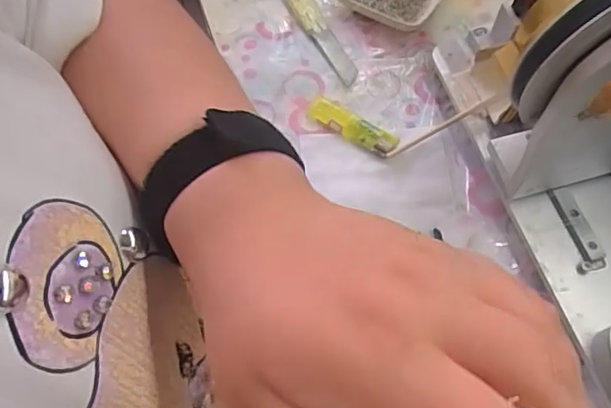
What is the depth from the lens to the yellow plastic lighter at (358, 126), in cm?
44.2
